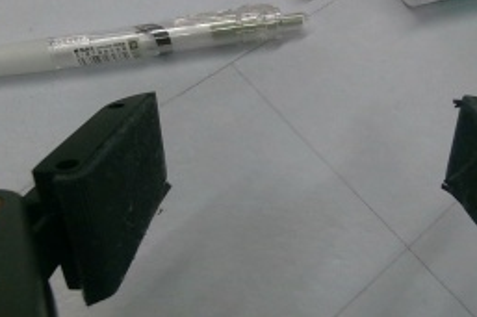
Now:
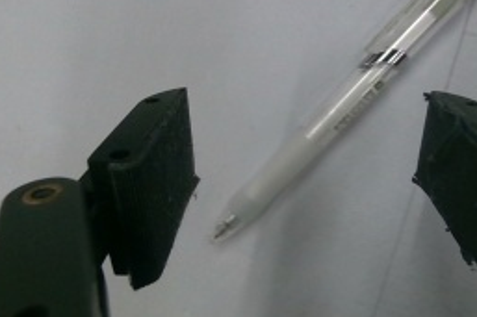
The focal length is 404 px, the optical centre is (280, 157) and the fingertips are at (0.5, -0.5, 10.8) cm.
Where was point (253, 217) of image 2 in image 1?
out of view
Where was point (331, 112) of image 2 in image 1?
[84, 42]
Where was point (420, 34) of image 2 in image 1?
[192, 34]
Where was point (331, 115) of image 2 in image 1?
[82, 44]
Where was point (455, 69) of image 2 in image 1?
[204, 82]
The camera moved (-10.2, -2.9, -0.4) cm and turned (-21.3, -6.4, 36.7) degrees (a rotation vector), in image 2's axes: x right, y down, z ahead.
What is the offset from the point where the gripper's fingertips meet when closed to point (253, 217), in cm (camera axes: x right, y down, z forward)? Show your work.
Match in image 1: out of view, so can't triangulate
Depth ≈ 15.3 cm
Right of the camera = (x − centre x) × depth / focal length = (253 − 280) × 15.3 / 404 = -1.0 cm
Down from the camera = (y − centre y) × depth / focal length = (217 − 157) × 15.3 / 404 = 2.3 cm
From the fingertips = (right, down, depth) − fingertips = (-1.0, 2.3, 15.3) − (0.5, -0.5, 10.8) = (-1.5, 2.8, 4.5) cm
Would the fingertips close on that exact spot? no
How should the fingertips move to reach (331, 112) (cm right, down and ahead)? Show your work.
Match in image 1: (84, 42)
Lens distortion: small
Corrected for the turn = (84, 42) rotated by (21.3, 6.4, -36.7) degrees = (36, 25)
Disparity in x = 36 − 331 = -295 px
Pixels from centre = 36 − 280 = -244 px
Depth = (focal length × move right − pixels from centre × move ahead) / disparity = (404 × (-10.2) − (-244) × (-0.4)) / (-295) = (-4120.8 − 97.6) / (-295) = -4218.4 / (-295) = 14.3 cm
Right of the camera = (x − centre x) × depth / focal length = (331 − 280) × 14.3 / 404 = 1.8 cm
Down from the camera = (y − centre y) × depth / focal length = (112 − 157) × 14.3 / 404 = -1.6 cm
From the fingertips = (right, down, depth) − fingertips = (1.8, -1.6, 14.3) − (0.5, -0.5, 10.8) = (1.3, -1.1, 3.5) cm
Would the fingertips close on that exact spot? no
